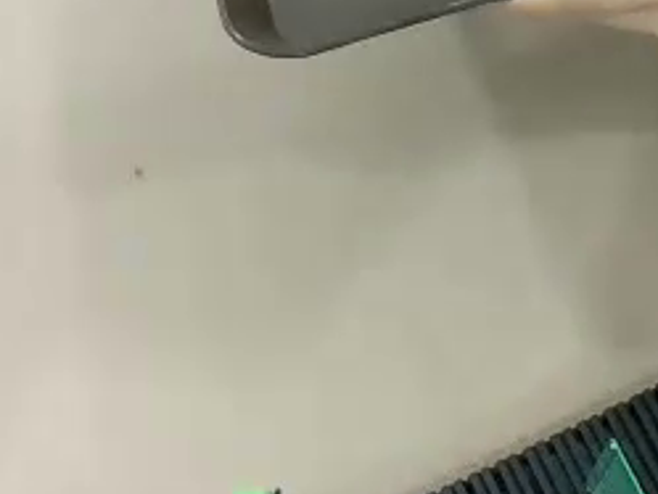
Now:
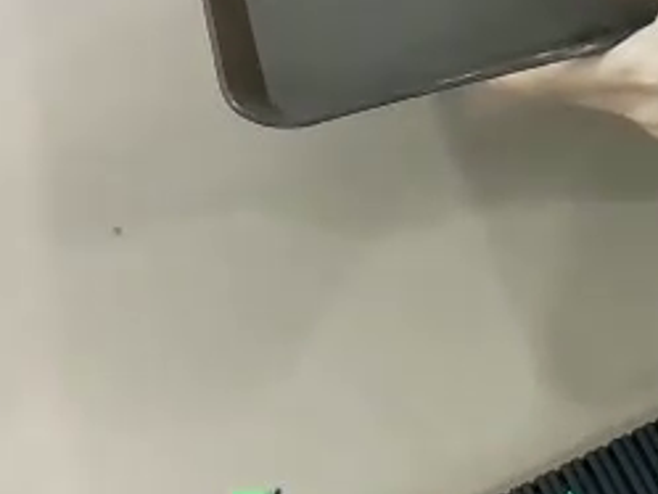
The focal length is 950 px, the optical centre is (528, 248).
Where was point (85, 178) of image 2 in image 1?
[106, 121]
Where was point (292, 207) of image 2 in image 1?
[319, 143]
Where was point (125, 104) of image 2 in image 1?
[147, 44]
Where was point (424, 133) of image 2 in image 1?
[452, 67]
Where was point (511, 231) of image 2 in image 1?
[550, 163]
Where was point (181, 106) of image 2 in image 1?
[204, 44]
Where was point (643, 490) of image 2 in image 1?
out of view
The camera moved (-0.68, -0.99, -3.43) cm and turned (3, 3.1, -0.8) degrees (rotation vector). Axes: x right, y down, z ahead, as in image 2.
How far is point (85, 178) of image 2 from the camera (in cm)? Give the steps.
Same point in image 1: (106, 121)
Lens distortion: too large to triangulate
Estimated depth ≈ 64.4 cm
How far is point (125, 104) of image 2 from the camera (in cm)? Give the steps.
Same point in image 1: (147, 44)
Lens distortion: too large to triangulate
Estimated depth ≈ 67.4 cm
